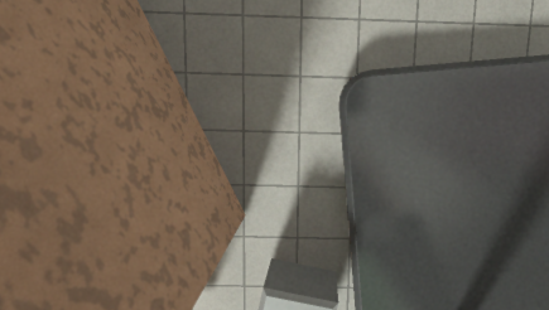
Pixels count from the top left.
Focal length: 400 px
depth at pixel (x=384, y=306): 12.5 centimetres.
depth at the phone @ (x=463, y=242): 11.8 centimetres.
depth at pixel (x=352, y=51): 12.0 centimetres.
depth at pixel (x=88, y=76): 8.2 centimetres.
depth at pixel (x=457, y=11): 11.4 centimetres.
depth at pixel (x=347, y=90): 11.5 centimetres.
